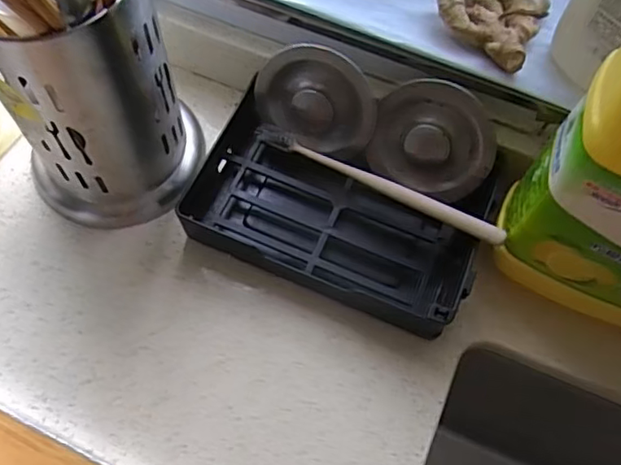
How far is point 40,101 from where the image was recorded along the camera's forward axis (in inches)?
11.54

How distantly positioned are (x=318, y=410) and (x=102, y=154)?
202 mm

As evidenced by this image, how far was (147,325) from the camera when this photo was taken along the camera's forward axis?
0.373 m

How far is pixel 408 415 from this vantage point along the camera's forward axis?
358mm

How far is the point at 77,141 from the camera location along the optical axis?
12.92 inches

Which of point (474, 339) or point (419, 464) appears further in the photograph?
point (474, 339)

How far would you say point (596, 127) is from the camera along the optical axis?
0.256 meters

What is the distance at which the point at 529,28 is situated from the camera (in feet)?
1.213

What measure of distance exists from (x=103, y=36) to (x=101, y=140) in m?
0.064

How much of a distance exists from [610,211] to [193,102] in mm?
298

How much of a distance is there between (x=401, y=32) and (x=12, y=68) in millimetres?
229

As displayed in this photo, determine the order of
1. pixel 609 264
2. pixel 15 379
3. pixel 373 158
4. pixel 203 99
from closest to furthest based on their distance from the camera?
pixel 609 264, pixel 15 379, pixel 373 158, pixel 203 99

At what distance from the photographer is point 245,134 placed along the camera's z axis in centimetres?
42.1

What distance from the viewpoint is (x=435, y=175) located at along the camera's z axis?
39.5 centimetres

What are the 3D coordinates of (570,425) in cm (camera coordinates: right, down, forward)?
(43.6, 32.5, 98.9)

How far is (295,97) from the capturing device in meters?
0.395

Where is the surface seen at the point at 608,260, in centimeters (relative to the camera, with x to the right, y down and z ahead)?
(15.9, 1.5, 31.4)

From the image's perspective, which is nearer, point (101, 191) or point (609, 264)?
point (609, 264)

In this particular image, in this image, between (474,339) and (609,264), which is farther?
(474,339)

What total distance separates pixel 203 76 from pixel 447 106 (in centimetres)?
19.4

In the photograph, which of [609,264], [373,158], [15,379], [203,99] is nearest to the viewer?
[609,264]

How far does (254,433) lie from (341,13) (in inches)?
10.65

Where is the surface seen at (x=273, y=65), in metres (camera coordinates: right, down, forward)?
(-0.024, -0.111, 0.387)
